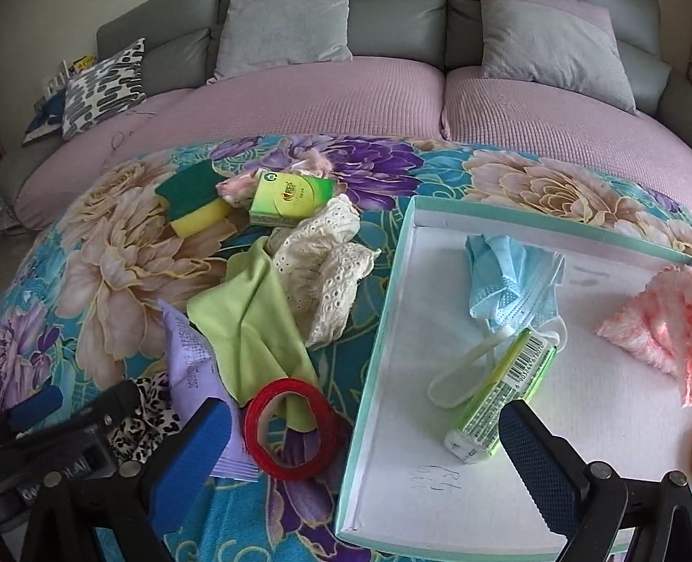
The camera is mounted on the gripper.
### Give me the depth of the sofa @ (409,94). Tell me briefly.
The z-distance from the camera to the sofa @ (409,94) is 503 mm.

